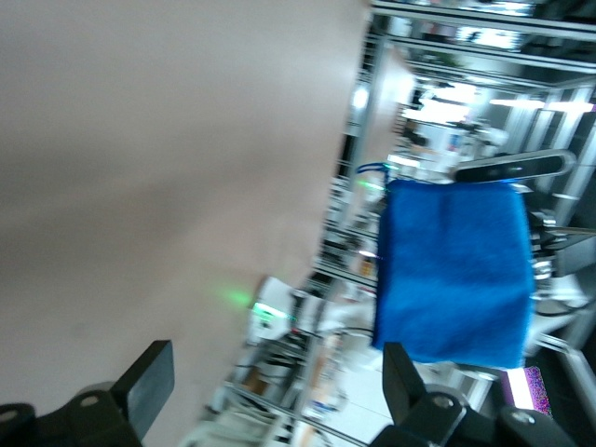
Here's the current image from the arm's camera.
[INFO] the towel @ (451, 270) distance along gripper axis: 0.097 m
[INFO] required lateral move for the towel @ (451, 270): right
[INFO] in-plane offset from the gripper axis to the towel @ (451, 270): 0.118 m to the right and 0.023 m up
